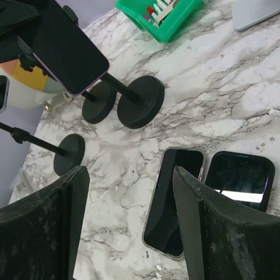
Operator: How far ahead along the tool axis is the black phone stand at (139, 104) from the TCP?
Robot: Approximately 255 millimetres.
Operator: How far to the left or right of where the gripper is pointing is the black phone stand at (139, 104)?
Robot: Approximately 10 millimetres right.
